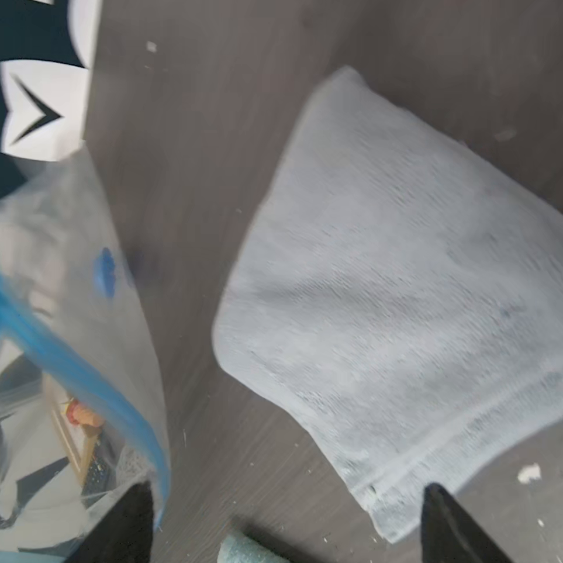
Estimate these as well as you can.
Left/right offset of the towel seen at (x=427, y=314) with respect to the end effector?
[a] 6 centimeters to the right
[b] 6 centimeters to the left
[a] 6 centimeters to the right
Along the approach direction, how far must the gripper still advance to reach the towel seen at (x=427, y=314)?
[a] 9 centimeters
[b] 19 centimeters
[a] 9 centimeters
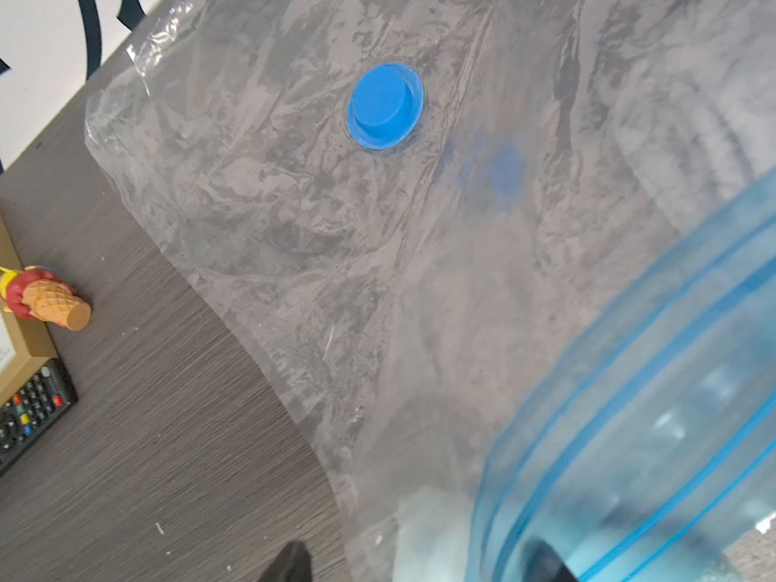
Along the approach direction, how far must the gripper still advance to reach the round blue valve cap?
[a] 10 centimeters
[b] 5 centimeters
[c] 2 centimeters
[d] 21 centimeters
[d] 21 centimeters
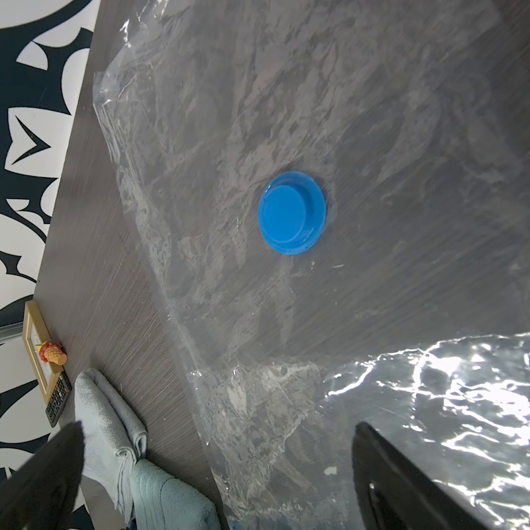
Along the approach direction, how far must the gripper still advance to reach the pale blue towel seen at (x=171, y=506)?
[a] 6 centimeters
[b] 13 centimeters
[b] 13 centimeters
